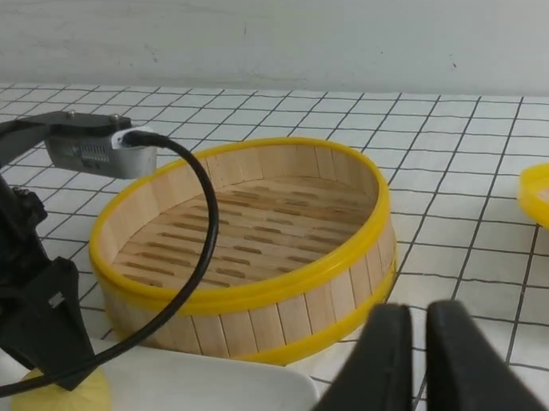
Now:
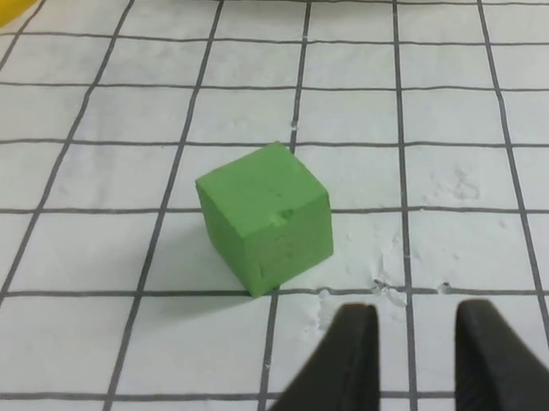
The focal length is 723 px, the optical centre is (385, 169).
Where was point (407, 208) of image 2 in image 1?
out of view
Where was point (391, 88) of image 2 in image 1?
out of view
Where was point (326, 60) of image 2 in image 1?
out of view
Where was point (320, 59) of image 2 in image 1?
out of view
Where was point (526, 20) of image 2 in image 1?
out of view
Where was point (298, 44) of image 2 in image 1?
out of view
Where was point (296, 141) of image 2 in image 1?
out of view
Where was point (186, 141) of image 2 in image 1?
out of view
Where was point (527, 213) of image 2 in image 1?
out of view
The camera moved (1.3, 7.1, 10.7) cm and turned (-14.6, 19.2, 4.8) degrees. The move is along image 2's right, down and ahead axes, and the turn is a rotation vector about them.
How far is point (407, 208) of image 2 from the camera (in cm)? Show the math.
Same point in image 1: out of view, so can't triangulate
Estimated depth ≈ 29.9 cm
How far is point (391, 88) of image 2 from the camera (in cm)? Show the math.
Same point in image 1: out of view, so can't triangulate
Estimated depth ≈ 35.8 cm
